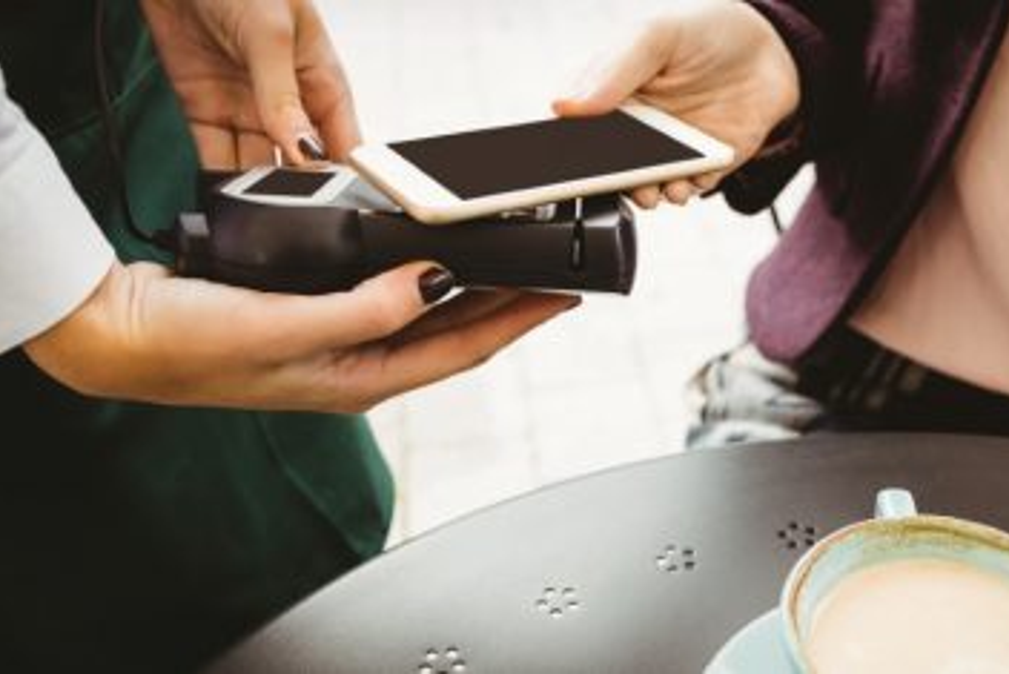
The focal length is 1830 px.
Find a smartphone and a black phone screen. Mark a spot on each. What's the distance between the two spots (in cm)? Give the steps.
Smartphone: pixel (537, 162), depth ≈ 66.0 cm
Black phone screen: pixel (540, 153), depth ≈ 66.8 cm
Gap across the image ≈ 0.4 cm
Depth gap = 66.8 - 66.0 = 0.8 cm
Straight-line distance = √(gap across the image² + depth gap²) = √(0.4² + 0.8²) = 0.9 cm
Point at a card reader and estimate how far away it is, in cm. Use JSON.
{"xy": [394, 236], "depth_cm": 63.9}
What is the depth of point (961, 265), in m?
0.839
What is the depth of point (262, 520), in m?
0.862
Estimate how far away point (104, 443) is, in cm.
78.1
